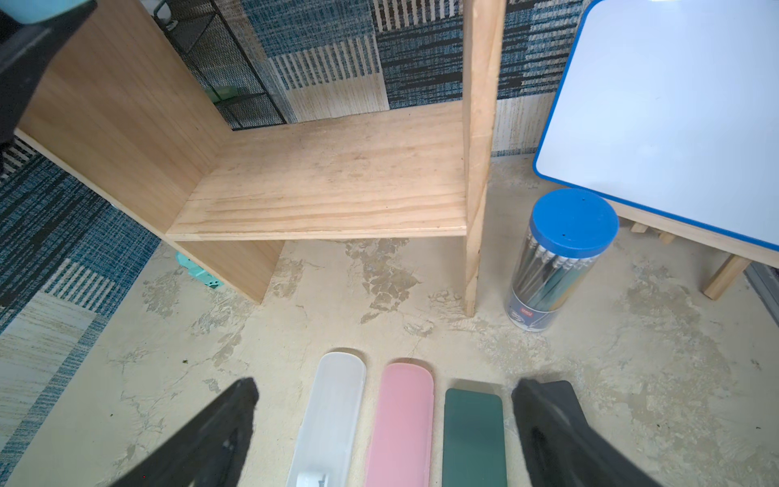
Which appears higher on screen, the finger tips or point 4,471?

the finger tips

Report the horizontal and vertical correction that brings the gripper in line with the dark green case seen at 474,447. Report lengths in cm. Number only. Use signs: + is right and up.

(+10.6, -26.4)

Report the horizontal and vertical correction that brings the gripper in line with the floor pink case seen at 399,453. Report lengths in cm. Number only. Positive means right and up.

(+1.7, -29.8)

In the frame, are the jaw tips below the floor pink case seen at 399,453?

no

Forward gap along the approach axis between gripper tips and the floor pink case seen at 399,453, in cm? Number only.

13.9

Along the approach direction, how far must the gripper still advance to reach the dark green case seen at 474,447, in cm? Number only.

12.8

